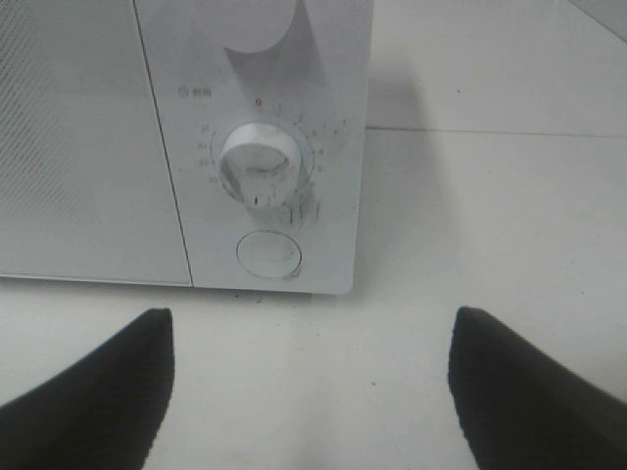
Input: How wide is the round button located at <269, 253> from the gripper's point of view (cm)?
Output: 3.5 centimeters
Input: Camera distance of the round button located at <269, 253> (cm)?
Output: 26.6 centimeters
